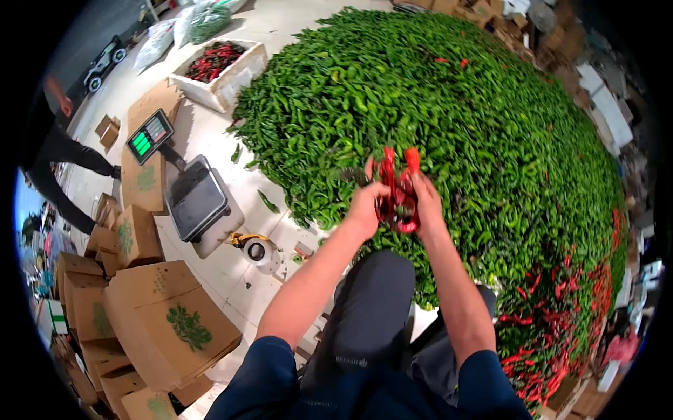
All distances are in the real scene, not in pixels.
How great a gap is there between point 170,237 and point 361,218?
0.999 metres

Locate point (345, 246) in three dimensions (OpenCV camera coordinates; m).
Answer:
(0.004, 0.061, 0.383)

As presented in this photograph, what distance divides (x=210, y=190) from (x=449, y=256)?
894 millimetres

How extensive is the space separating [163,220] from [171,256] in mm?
193

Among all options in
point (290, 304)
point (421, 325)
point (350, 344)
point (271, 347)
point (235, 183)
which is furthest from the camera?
point (235, 183)

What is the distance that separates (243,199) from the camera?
87.9cm

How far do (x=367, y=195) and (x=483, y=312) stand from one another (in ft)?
1.024

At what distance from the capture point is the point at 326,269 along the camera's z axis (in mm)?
364

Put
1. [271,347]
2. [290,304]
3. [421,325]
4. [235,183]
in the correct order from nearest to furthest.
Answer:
[271,347], [290,304], [421,325], [235,183]

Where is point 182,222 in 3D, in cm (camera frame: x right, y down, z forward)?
(-70.8, 4.5, 75.8)

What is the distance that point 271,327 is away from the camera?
0.297 metres

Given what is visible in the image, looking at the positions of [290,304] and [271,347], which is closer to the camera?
[271,347]

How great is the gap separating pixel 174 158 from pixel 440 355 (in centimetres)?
138.8

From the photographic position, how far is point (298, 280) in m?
0.345

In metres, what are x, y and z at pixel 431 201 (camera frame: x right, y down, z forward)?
(0.174, -0.020, 0.400)

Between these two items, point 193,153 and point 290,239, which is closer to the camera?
point 290,239

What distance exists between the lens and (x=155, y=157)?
786 mm

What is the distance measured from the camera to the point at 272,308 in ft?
1.040

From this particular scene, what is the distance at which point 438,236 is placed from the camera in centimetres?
38.5

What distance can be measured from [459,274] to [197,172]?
3.376 ft

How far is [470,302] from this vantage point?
0.315 meters

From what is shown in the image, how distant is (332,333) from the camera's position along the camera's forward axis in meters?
0.386

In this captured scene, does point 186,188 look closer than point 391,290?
No
